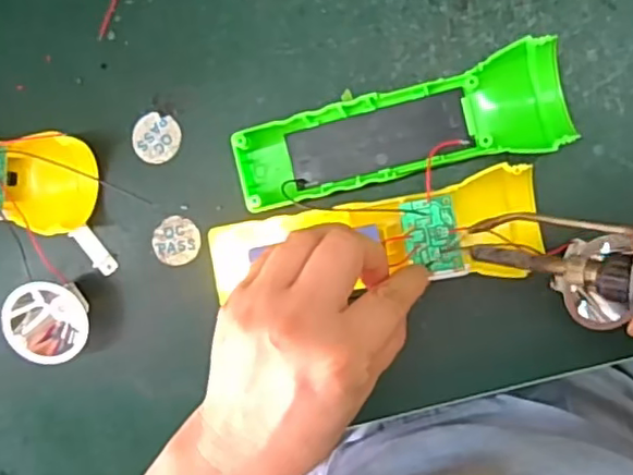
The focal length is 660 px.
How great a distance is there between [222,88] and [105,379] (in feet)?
0.569

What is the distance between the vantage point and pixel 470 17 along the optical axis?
33.4 cm

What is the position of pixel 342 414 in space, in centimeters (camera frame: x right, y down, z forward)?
(1.0, 6.9, 25.9)

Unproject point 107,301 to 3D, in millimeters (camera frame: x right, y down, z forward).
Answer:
(-117, 36, 372)

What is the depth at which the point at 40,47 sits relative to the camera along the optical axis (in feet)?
1.218

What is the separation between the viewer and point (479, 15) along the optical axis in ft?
1.092

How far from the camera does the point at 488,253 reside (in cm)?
29.1

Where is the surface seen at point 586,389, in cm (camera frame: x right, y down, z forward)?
(15.5, 8.7, 38.1)

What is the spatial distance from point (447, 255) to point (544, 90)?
9.5 cm

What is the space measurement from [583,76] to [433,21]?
79mm

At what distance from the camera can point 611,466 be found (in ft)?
0.832

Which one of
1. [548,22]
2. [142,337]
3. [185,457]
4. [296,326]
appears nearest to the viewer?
[296,326]

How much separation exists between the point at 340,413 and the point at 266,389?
30 mm

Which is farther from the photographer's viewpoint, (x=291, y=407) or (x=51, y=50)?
(x=51, y=50)

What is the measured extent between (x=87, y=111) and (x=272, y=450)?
0.216 meters

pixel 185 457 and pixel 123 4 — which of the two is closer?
pixel 185 457

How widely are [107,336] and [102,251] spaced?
0.157ft

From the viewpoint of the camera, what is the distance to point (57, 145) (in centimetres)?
34.3

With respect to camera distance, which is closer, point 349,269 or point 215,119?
point 349,269

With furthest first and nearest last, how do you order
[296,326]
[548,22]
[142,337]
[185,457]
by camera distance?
[142,337], [548,22], [185,457], [296,326]

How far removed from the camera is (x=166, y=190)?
362mm

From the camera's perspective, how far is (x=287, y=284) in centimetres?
26.2

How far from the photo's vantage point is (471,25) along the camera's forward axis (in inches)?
13.13
